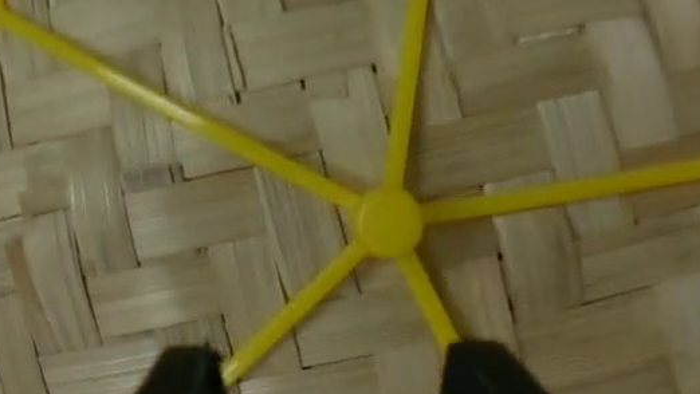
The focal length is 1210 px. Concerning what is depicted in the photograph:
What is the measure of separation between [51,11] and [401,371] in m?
0.105

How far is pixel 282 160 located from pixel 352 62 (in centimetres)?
2.5

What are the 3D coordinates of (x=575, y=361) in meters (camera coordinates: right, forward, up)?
(0.045, 0.251, -0.033)

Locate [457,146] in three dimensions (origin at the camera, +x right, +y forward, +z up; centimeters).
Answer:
(2.2, 25.3, 1.1)

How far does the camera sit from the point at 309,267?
0.252m

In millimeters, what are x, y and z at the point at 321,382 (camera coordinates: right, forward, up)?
(-6, 252, -38)

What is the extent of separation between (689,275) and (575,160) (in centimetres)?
3.2

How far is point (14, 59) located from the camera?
0.829 ft

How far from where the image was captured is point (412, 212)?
248 mm

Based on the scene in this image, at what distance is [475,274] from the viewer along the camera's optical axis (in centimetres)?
25.2

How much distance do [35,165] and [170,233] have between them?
0.032m

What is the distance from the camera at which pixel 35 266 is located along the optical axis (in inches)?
9.96

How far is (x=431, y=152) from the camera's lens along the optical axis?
0.254 metres

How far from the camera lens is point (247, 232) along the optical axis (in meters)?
0.252

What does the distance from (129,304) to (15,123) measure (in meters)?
0.045

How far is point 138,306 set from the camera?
0.253 metres

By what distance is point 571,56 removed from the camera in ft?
0.831
